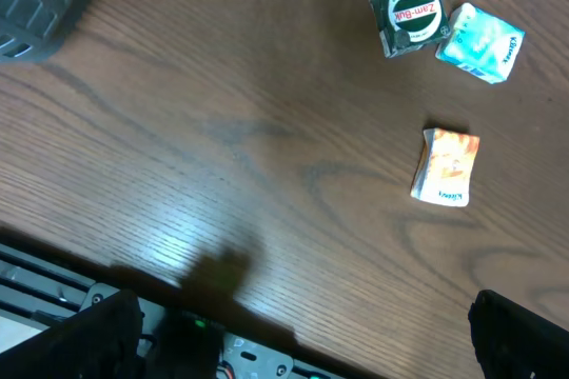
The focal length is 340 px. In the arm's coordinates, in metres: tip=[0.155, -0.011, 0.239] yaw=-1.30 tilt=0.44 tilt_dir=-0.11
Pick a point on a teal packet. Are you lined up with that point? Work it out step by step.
Teal packet: pixel (482, 46)
Where the gripper would land: (258, 210)
Gap right in the image: about 0.218 m
Gap up in the image: about 0.165 m
Image right, in the arm's axes = (cos(yaw), sin(yaw)) = (cos(-1.30), sin(-1.30)) = (0.267, -0.964)
Image up, in the arm's axes = (-sin(yaw), cos(yaw)) = (0.964, 0.267)
Move = gap right * image right + gap up * image up = 0.218 * (0.267, -0.964) + 0.165 * (0.964, 0.267) = (0.217, -0.166) m
New position = tip + move = (0.155, -0.011) + (0.217, -0.166) = (0.372, -0.177) m
Distance to move = sqrt(0.217^2 + (-0.166)^2) = 0.273 m
Lined up (within 0.02 m)? 0.273 >= 0.02, so no
